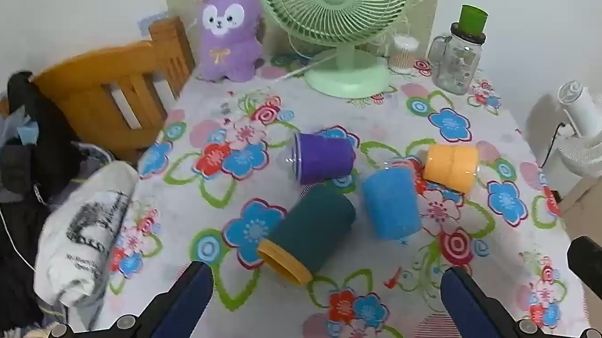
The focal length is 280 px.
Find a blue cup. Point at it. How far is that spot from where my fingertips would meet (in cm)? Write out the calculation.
Where the fingertips would meet: pixel (324, 256), depth ≈ 13.1 cm
Blue cup: pixel (388, 190), depth ≈ 30.2 cm
Forward = object depth − fingertip depth = 30.2 − 13.1 = 17.1 cm
Right of the fingertips ≈ 7.1 cm
Down from the fingertips ≈ -2.8 cm
Distance = √(forward² + right² + down²) = √(17.1² + 7.1² + (-2.8)²) = 18.7 cm
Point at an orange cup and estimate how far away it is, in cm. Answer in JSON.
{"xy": [451, 166], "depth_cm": 33.7}
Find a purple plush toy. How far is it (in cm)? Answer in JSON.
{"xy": [228, 18], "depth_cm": 43.3}
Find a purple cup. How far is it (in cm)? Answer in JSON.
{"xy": [321, 158], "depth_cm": 34.1}
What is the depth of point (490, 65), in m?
0.593
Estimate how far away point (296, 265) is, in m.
0.263
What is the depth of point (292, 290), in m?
0.297
